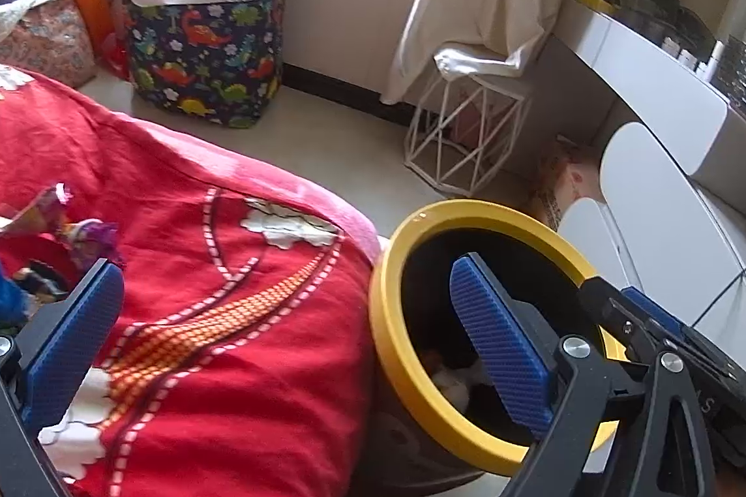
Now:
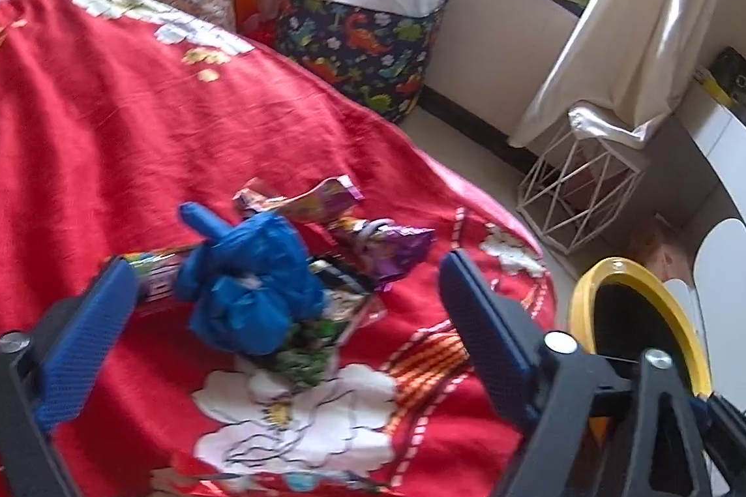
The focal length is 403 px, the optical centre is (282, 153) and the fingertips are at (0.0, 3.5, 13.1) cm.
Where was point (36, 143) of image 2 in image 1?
out of view
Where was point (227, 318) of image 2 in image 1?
out of view
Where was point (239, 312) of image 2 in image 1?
out of view
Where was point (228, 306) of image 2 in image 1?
out of view
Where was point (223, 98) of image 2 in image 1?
out of view
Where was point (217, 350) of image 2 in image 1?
out of view
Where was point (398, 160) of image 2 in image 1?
[140, 155]
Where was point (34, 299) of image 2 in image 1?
out of view
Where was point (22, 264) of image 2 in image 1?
out of view
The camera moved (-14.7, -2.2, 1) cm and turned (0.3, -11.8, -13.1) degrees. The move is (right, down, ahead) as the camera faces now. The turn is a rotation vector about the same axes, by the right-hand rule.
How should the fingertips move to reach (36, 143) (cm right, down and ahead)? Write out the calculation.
Same point in image 1: out of view, so can't triangulate
Depth by eye ≈ 24.2 cm
Right of the camera ≈ -17.1 cm
Down from the camera ≈ -0.7 cm
From the fingertips = (right, down, depth) − fingertips = (-17.1, -0.7, 24.2) − (0.0, 3.5, 13.1) = (-17.1, -4.2, 11.1) cm
Between the fingers? no
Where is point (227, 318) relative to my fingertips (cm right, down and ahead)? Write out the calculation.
Same point in image 1: out of view, so can't triangulate
Depth by eye ≈ 17.3 cm
Right of the camera ≈ -2.5 cm
Down from the camera ≈ 7.6 cm
From the fingertips = (right, down, depth) − fingertips = (-2.5, 7.6, 17.3) − (0.0, 3.5, 13.1) = (-2.5, 4.1, 4.2) cm
Between the fingers? no
